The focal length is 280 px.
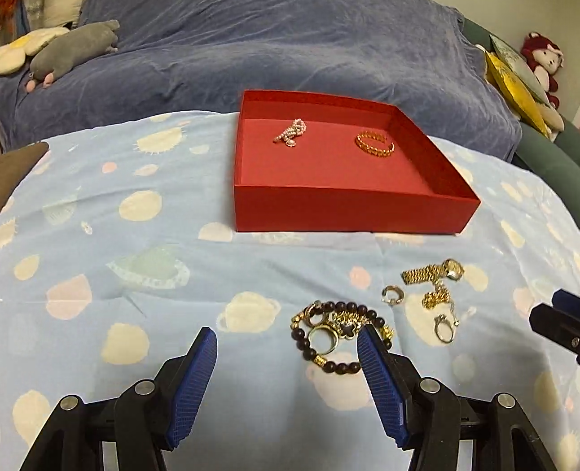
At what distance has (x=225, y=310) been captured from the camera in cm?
18.3

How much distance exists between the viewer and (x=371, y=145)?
0.377m

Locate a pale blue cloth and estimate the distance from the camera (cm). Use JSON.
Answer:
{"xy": [107, 249], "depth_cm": 20.3}

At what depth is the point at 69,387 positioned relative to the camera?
0.122 meters

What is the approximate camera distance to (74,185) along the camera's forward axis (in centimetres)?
25.4

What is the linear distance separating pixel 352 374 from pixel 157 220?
206mm

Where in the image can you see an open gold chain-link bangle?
(375, 143)

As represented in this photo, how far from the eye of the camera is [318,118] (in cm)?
40.3

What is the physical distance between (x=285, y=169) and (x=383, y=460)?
290 millimetres

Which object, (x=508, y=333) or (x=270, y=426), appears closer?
(x=270, y=426)

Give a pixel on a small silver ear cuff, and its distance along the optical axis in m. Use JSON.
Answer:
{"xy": [391, 294], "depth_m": 0.210}

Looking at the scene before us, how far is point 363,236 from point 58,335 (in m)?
0.271

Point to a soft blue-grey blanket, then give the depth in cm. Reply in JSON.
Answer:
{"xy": [287, 42], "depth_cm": 90.6}

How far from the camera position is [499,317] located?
0.205 m

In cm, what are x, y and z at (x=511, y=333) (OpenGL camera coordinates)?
(21.5, -8.8, -19.3)

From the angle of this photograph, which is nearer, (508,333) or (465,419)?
(465,419)

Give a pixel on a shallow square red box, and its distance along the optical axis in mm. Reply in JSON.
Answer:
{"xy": [350, 213], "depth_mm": 232}

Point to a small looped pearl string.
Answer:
[290,132]

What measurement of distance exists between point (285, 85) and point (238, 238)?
0.690 metres

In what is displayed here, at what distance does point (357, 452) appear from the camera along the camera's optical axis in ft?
0.411

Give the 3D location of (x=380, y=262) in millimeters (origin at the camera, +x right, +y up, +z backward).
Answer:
(77, -22, -229)

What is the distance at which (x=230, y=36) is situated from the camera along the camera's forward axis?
35.32 inches

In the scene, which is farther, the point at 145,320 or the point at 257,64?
the point at 257,64
